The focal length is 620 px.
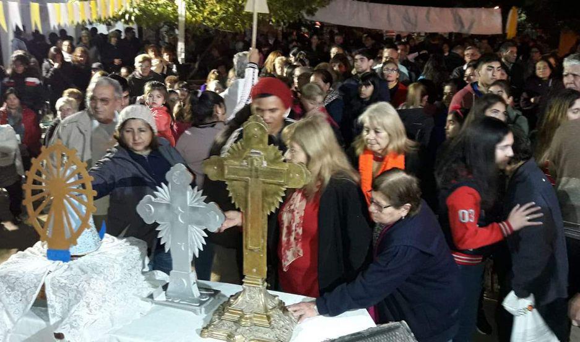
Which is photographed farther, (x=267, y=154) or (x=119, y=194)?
(x=119, y=194)

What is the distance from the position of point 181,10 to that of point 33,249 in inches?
228

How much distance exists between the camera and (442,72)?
801cm

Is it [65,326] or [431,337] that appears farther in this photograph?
[431,337]

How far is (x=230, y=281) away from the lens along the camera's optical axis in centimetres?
508

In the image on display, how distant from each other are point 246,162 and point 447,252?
40.3 inches

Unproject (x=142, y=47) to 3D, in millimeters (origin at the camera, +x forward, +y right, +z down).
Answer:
(12078, -2866, -2409)

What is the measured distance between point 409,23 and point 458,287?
11856 millimetres

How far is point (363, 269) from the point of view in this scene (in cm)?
280

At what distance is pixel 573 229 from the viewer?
353cm

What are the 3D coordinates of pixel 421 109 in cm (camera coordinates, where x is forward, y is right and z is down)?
(561, 118, -55)

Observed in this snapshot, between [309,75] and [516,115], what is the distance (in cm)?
236

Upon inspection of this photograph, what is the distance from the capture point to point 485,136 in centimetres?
313

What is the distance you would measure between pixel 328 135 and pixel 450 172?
81cm

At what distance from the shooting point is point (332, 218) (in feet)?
8.96

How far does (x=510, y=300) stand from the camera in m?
3.18

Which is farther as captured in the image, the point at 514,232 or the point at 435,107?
the point at 435,107

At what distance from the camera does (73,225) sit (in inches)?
92.8

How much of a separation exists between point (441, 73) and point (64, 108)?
474 cm

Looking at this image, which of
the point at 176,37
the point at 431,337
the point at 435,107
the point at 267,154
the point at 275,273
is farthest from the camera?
the point at 176,37

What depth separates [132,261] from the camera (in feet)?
8.14

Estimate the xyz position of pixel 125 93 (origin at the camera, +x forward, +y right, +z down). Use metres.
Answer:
(5.43, -1.44, -0.68)

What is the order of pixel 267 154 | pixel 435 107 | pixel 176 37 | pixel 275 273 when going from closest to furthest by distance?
pixel 267 154 < pixel 275 273 < pixel 435 107 < pixel 176 37
